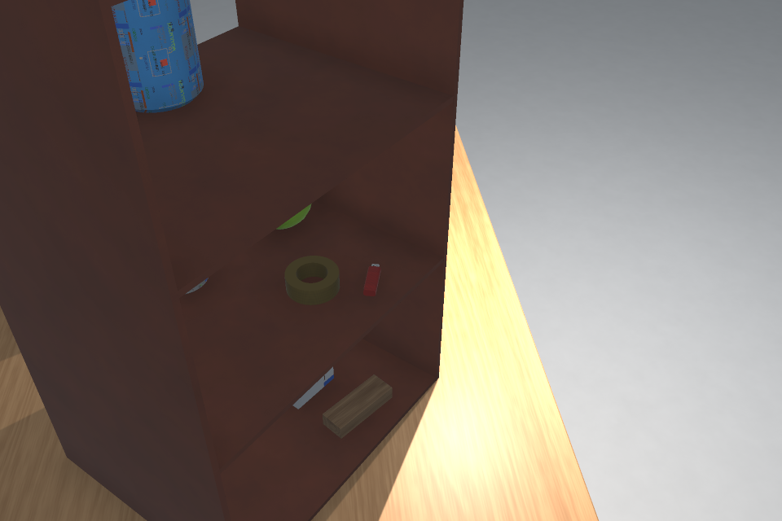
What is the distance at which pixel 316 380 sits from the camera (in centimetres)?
68.4

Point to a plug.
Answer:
(371,280)

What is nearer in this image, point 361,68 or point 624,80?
point 361,68

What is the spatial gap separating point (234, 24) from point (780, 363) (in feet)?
8.65

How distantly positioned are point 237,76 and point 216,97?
4.3 centimetres

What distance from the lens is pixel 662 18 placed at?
3490mm

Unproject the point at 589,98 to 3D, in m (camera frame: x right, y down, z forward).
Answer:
(0.753, -0.617, 2.882)

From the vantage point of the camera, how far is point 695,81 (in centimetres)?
299.2

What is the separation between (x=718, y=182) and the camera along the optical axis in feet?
8.00

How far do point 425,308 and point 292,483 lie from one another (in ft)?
0.80

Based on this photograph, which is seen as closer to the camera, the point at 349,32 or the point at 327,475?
the point at 349,32

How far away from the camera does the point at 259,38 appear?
79.0 centimetres

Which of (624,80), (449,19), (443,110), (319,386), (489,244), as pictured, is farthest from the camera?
(624,80)

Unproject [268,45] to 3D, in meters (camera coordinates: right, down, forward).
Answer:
(-0.125, -0.220, 0.776)

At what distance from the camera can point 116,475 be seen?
769mm

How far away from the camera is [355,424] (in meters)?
0.87

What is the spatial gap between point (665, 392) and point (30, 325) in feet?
4.80

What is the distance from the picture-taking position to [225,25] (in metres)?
3.40
